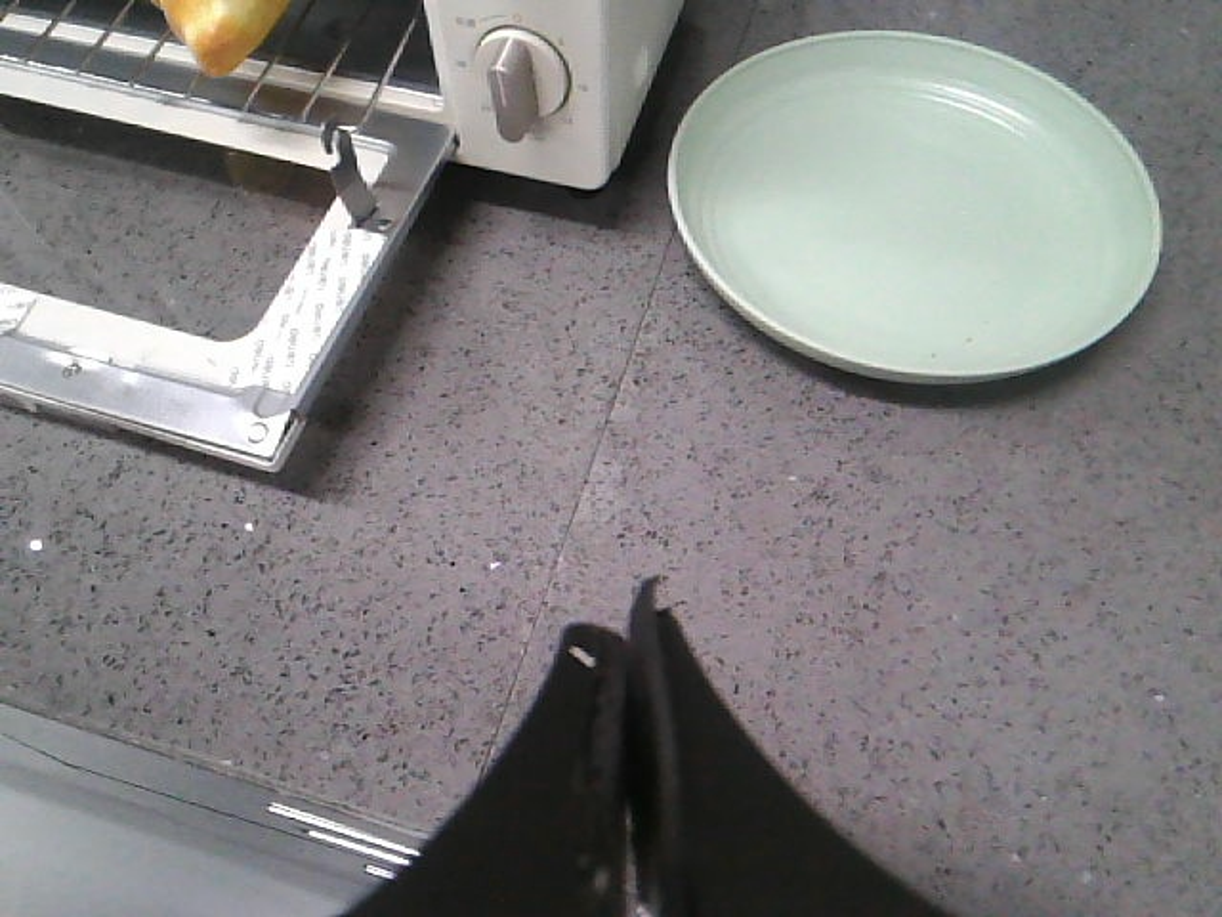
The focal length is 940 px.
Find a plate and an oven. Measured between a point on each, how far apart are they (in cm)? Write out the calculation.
Plate: pixel (913, 209), depth ~ 41.2 cm
Oven: pixel (197, 344), depth ~ 33.6 cm
Offset in the image plane ~ 28.7 cm
Depth offset = 41.2 - 33.6 = 7.6 cm
Total distance = sqrt(offset in the image plane**2 + depth offset**2) = sqrt(28.7**2 + 7.6**2) = 29.7 cm
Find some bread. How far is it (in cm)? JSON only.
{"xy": [222, 29], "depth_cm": 33.6}
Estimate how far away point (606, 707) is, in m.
0.09
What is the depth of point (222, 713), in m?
0.30
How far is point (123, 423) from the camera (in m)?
0.32
